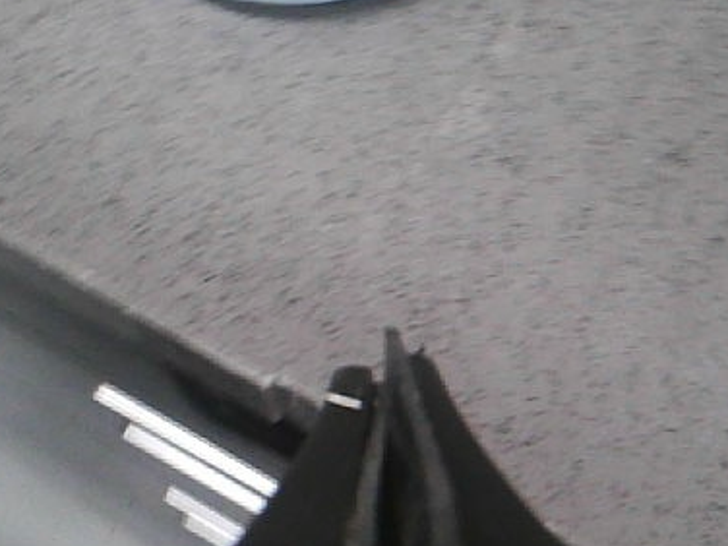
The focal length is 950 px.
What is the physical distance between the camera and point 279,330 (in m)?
0.322

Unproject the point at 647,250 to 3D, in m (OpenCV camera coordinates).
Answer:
(0.100, -0.008, 0.337)

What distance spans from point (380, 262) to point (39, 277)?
0.405 ft

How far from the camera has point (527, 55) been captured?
37.5cm

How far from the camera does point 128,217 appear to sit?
13.40 inches

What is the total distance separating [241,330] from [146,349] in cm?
4.9

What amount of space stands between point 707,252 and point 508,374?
86 mm

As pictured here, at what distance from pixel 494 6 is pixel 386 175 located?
9.4 centimetres

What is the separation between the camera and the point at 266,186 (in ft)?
1.138

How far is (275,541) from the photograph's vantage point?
0.079 metres

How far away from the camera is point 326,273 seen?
13.07 inches

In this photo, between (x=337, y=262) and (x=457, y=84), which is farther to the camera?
(x=457, y=84)

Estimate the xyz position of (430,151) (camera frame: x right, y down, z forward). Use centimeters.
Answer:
(2.5, -4.5, 35.4)

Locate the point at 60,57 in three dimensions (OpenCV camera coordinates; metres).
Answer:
(-0.120, -0.085, 0.372)

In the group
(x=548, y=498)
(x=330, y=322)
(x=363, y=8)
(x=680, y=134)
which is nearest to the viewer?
(x=548, y=498)

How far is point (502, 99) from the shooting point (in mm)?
365

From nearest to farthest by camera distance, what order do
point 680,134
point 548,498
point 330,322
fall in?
point 548,498 < point 330,322 < point 680,134

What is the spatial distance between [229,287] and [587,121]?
5.88 inches

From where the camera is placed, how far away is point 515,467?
304mm

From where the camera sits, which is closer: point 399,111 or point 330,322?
point 330,322

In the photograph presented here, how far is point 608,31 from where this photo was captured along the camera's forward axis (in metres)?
0.380

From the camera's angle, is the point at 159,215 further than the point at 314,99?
No

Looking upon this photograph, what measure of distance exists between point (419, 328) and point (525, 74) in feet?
0.382
